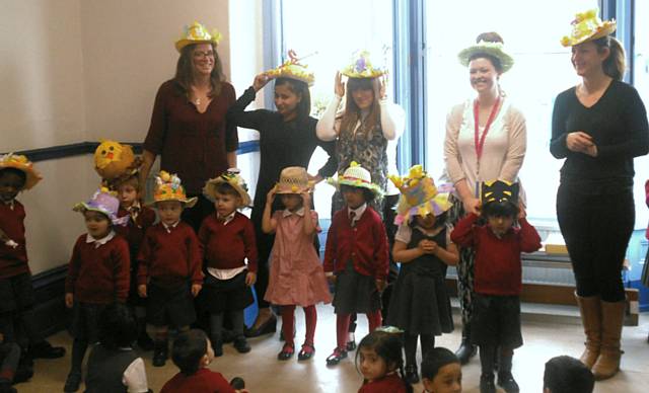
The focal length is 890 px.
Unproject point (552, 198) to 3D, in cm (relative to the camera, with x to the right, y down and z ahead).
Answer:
(137, 1, 538)

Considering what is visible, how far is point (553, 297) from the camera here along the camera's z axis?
5.25 metres

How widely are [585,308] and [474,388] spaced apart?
67 cm

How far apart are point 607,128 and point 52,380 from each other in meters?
2.88

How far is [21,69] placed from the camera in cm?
487

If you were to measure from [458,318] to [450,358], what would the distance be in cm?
215

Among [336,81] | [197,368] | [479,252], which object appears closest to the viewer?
[197,368]

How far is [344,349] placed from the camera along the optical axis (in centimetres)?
455

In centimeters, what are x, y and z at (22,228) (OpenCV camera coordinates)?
(-148, 16, 438)

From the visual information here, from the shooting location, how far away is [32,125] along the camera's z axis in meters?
4.96

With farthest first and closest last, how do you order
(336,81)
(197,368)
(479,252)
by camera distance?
(336,81) > (479,252) > (197,368)

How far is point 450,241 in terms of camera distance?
161 inches

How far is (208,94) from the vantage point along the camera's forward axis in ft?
15.8

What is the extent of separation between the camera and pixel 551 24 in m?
5.21

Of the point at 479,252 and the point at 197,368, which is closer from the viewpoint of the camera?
the point at 197,368

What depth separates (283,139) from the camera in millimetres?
4801

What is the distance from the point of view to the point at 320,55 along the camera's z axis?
18.3ft

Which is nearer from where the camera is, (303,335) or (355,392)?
(355,392)

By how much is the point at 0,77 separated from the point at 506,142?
264 centimetres

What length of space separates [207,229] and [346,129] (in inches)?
35.0

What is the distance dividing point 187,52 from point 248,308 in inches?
58.7

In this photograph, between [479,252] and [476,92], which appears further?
[476,92]

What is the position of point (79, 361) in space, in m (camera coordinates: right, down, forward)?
(-1.17, 0.79, 4.29)
